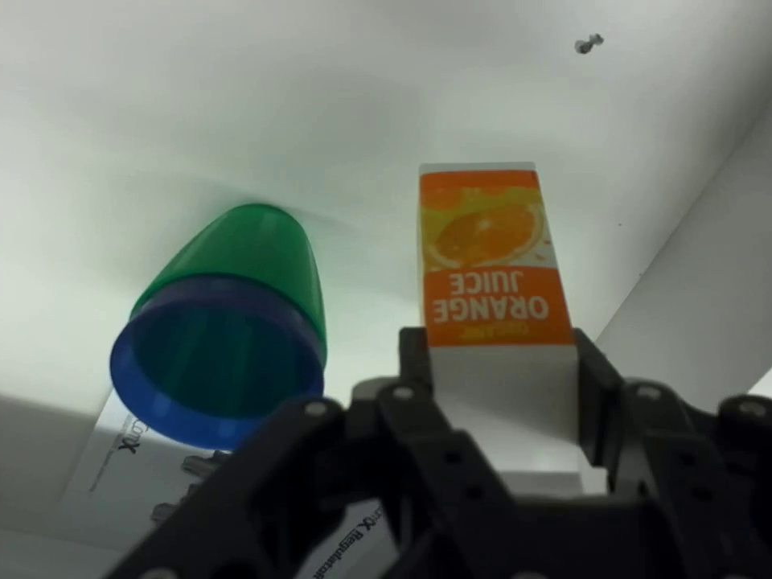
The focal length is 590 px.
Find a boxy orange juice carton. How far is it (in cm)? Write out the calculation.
Position in the image: (495, 316)
Edge pixels: (427, 336), (567, 316)
Apparent span = √((567 − 427)² + (336 − 316)²) = 141 px
Real span ≈ 3.9 cm
Distance = focal length × real span / apparent span = 590 × 3.9 / 141 = 16.3 cm
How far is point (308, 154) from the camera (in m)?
0.266
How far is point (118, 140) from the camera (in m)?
0.265
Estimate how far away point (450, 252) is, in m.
0.176
